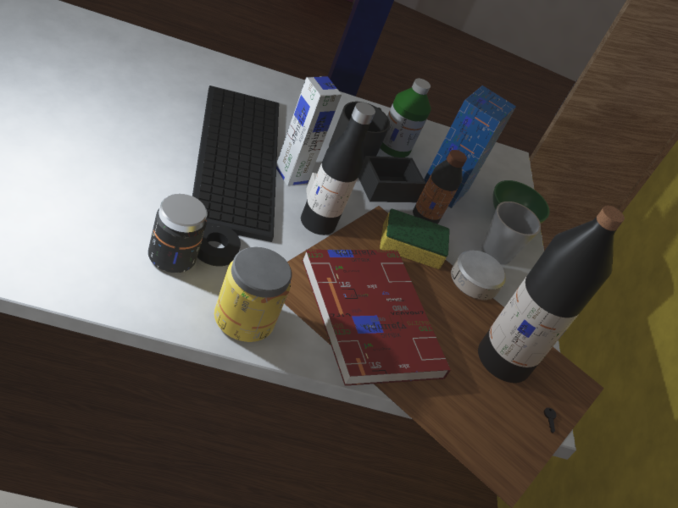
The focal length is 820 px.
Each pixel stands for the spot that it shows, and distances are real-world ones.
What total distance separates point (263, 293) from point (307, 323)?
146 millimetres

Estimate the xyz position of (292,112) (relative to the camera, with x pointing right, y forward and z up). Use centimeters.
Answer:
(-8.6, 151.9, 26.4)

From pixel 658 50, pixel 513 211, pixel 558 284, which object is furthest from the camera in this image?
pixel 658 50

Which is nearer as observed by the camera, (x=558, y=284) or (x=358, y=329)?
(x=558, y=284)

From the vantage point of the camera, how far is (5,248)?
3.579 ft

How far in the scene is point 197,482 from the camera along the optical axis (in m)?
1.775

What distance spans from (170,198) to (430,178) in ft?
1.519

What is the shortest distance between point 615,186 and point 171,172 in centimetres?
132.9

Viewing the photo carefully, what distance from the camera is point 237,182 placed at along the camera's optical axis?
1307 mm

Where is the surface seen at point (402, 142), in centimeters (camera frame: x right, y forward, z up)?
(11.6, 150.0, 20.4)

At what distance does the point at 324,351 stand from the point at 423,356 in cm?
14.3

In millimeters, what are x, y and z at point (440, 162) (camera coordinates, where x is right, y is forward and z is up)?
(177, 1432, 161)

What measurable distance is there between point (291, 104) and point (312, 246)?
1.224 ft

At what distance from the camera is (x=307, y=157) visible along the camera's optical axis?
133.4 centimetres

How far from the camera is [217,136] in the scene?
53.95 inches

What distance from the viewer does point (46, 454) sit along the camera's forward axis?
67.36 inches

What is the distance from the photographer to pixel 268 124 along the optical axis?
143.9 cm

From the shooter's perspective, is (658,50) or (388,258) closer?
(388,258)

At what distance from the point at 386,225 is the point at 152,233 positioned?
0.393m

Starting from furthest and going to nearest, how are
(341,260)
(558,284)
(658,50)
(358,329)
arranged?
(658,50) > (341,260) > (358,329) > (558,284)

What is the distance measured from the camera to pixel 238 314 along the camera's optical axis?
42.05 inches

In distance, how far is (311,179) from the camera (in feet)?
4.430

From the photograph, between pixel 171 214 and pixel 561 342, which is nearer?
pixel 171 214
